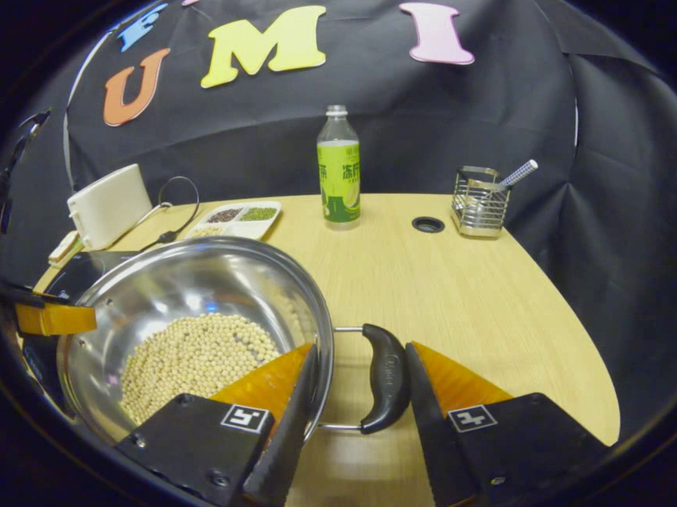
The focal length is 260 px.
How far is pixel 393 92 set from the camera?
485 millimetres

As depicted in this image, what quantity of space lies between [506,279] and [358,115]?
1.723ft

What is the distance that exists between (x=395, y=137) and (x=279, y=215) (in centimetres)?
36.3

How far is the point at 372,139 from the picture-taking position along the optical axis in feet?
1.85

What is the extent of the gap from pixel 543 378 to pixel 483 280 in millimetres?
158

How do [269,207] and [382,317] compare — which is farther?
[269,207]

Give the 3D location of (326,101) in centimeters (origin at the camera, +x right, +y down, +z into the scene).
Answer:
(-3.8, -42.3, 51.2)

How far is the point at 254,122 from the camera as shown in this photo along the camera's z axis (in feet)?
1.79

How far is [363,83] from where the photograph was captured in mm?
479

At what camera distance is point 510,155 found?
0.53 m

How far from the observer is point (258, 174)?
629 millimetres

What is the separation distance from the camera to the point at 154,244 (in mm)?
390

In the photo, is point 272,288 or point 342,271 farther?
point 342,271

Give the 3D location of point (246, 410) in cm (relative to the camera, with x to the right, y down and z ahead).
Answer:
(-3.5, 6.4, 7.0)

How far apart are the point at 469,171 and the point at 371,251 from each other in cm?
24.2

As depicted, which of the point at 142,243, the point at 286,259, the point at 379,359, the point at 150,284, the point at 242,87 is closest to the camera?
the point at 379,359

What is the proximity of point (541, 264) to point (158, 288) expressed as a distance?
1.06 metres

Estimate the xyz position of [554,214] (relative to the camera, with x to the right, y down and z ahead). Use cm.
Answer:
(70.5, -14.6, 59.5)

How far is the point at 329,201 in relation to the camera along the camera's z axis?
37.8 centimetres

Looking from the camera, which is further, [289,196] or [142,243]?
[289,196]

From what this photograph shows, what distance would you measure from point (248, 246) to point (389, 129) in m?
0.51

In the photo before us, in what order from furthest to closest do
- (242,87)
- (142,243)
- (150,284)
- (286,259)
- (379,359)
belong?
(242,87), (142,243), (150,284), (286,259), (379,359)

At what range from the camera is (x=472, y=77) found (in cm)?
42.0
